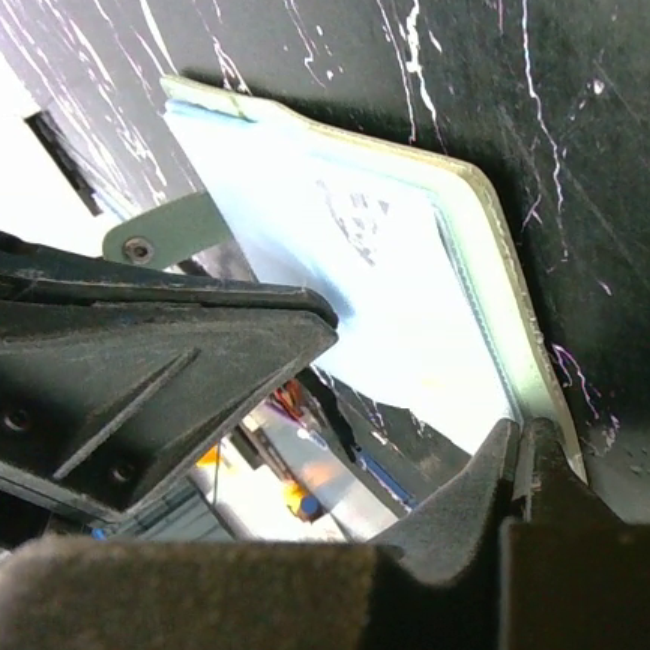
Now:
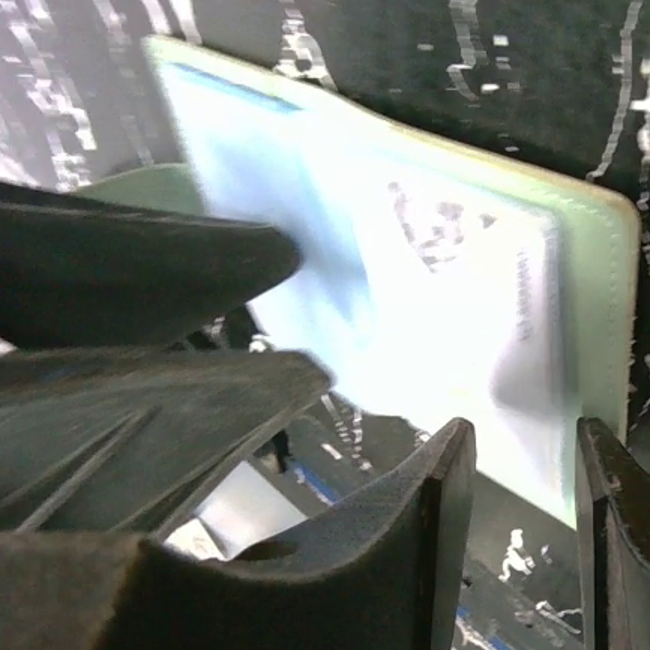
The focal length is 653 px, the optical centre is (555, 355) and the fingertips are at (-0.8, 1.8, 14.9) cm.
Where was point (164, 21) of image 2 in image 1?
[159, 65]
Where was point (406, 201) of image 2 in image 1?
[331, 197]
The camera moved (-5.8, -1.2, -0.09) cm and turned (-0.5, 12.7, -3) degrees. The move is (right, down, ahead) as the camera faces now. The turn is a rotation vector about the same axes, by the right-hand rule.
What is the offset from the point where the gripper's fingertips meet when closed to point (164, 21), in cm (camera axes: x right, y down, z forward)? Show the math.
Same point in image 1: (159, 65)
Lens distortion: small
Corrected for the turn = (159, 65) rotated by (0.5, -12.7, 3) degrees = (-56, -25)
Disparity in x = -56 - 164 = -220 px
Pixels from centre = -56 - 555 = -611 px
Depth = (focal length * move right - pixels from centre * move ahead) / disparity = (653 * (-5.8) - (-611) * (-0.09)) / (-220) = (-3787.4 - 54.99) / (-220) = -3842.39 / (-220) = 17.5 cm
Right of the camera ≈ -10.6 cm
Down from the camera ≈ -9.1 cm
Offset = (right, down, depth) - fingertips = (-10.6, -9.1, 17.5) - (-0.8, 1.8, 14.9) = (-9.8, -10.9, 2.6) cm
Would the fingertips close on that exact spot? no
